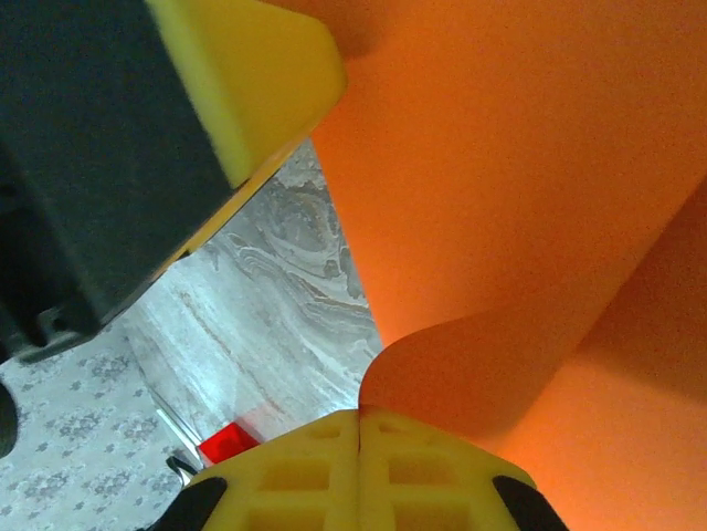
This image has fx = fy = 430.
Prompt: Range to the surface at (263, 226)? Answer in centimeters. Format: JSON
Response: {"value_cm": 17.2}

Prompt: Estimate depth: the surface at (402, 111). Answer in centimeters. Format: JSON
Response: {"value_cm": 10.0}

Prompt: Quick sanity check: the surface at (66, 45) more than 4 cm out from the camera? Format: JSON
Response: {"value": true}

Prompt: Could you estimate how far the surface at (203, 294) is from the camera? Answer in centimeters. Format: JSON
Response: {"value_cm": 26.4}

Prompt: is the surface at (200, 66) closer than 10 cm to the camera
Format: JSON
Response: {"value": true}

